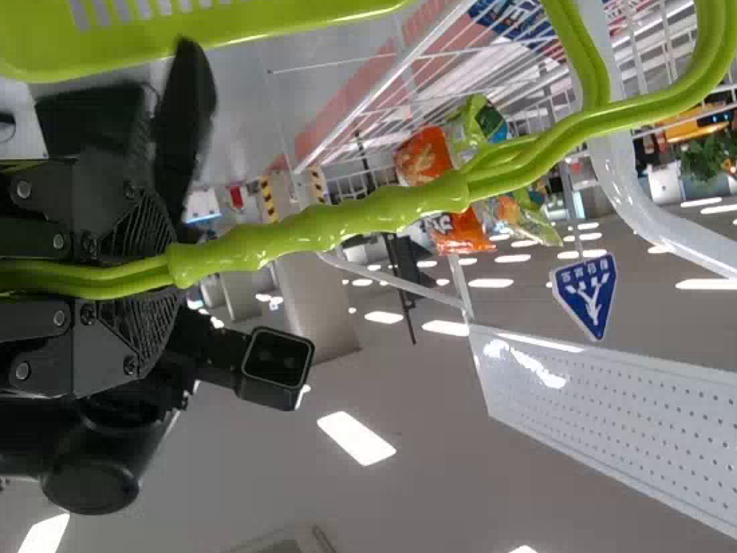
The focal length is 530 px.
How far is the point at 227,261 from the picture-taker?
15.2 centimetres

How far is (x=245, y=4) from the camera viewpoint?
1.077ft

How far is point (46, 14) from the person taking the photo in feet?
0.968

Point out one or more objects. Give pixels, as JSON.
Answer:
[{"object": "orange bag", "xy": [422, 157]}]

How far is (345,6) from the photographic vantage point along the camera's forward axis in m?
0.338
